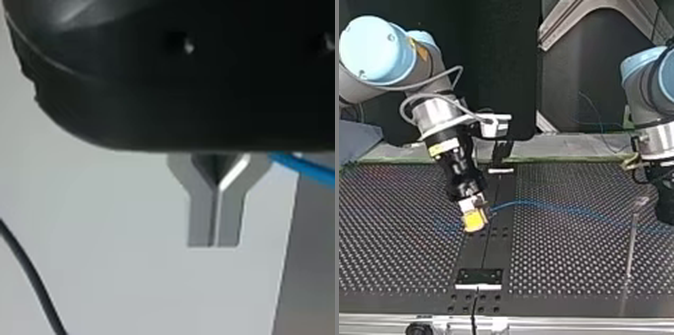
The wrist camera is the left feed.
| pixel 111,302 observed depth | 33 cm |
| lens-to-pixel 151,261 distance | 33 cm |
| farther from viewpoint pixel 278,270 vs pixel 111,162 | Pixel 111,162 |
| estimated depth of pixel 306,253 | 31 cm |
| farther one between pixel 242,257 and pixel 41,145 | Pixel 41,145 |
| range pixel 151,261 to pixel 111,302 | 3 cm |
